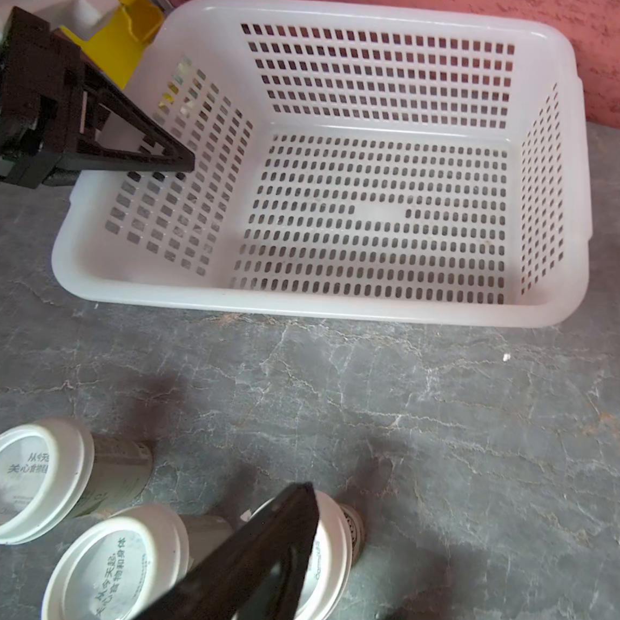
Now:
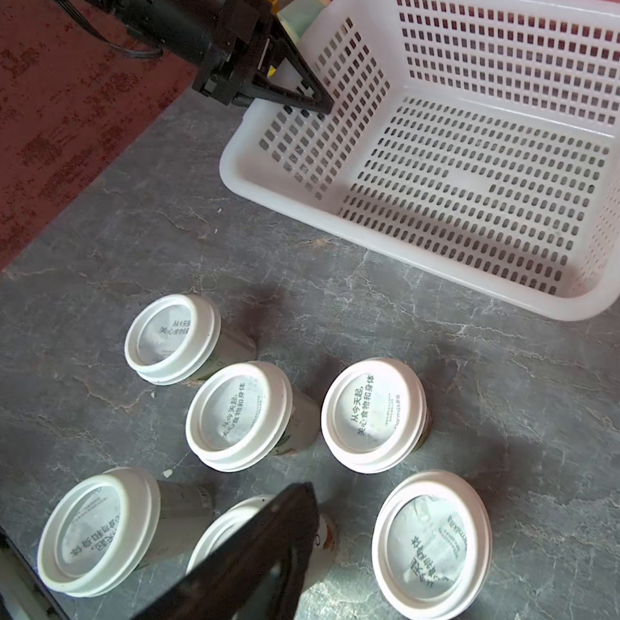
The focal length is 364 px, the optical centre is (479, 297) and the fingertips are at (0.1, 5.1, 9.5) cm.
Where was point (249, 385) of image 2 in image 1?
[131, 541]
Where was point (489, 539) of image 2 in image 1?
out of view
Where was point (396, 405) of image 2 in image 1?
[317, 553]
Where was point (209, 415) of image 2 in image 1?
[77, 587]
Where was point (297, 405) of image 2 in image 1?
[200, 546]
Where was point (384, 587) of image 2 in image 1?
out of view
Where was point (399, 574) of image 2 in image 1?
out of view
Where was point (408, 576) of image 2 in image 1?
out of view
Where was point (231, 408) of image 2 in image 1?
[109, 571]
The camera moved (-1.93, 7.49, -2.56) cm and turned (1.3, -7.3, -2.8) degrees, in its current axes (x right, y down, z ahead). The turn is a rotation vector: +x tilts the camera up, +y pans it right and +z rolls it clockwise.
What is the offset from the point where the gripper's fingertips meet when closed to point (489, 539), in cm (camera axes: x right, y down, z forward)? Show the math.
Match in image 1: out of view, so can't triangulate
Depth ≈ 21.3 cm
Right of the camera ≈ 0.5 cm
Down from the camera ≈ 13.2 cm
Offset = (right, down, depth) - fingertips = (0.5, 13.2, 21.3) - (0.1, 5.1, 9.5) = (0.4, 8.1, 11.8) cm
Between the fingers? no
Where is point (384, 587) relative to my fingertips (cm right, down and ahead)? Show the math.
Match in image 1: out of view, so can't triangulate
Depth ≈ 20.5 cm
Right of the camera ≈ -5.4 cm
Down from the camera ≈ 15.3 cm
Offset = (right, down, depth) - fingertips = (-5.4, 15.3, 20.5) - (0.1, 5.1, 9.5) = (-5.5, 10.2, 11.0) cm
Between the fingers? no
